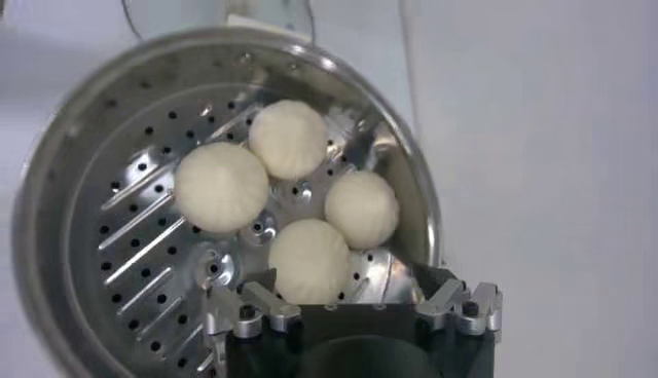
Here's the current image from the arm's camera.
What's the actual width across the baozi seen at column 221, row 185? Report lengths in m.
0.074
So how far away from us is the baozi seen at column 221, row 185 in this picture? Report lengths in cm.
25.8
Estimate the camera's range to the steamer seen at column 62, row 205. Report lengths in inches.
9.3
